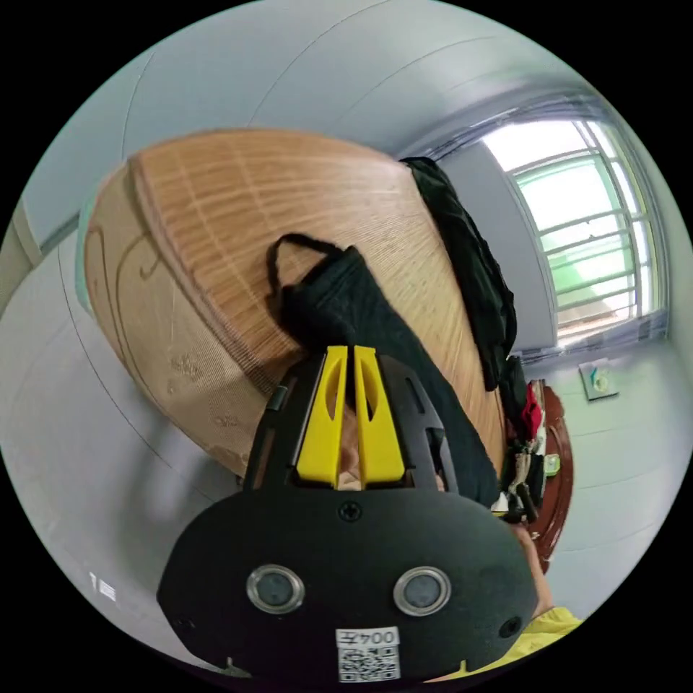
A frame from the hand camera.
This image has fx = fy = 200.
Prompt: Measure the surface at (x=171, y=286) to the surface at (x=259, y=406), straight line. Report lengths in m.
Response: 0.159 m

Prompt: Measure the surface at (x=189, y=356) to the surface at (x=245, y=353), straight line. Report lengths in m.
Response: 0.063 m

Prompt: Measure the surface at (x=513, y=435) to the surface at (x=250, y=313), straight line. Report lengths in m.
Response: 2.126 m

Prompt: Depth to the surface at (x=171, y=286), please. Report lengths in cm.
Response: 15.3 cm

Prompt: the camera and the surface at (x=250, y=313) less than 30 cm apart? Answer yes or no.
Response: Yes

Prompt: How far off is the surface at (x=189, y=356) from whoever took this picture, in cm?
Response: 17.4 cm

